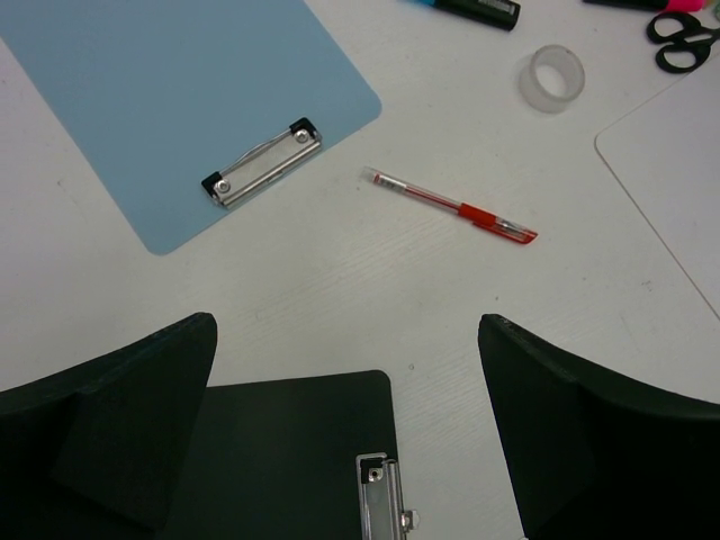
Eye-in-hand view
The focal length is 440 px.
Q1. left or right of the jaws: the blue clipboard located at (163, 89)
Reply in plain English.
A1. In the photo, the blue clipboard located at (163, 89) is found to the left of the gripper.

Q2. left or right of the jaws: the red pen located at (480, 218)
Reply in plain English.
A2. In the photo, the red pen located at (480, 218) is found to the right of the gripper.

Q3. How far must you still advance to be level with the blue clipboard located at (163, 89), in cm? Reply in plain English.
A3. Looking down the gripper's axis, the fingertips are behind the blue clipboard located at (163, 89) by 25.1 cm.

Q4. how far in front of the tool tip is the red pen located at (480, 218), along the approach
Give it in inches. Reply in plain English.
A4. The along-axis distance from the fingertips to the red pen located at (480, 218) works out to 6.8 in.

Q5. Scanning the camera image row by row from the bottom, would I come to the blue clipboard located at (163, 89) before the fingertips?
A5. No.

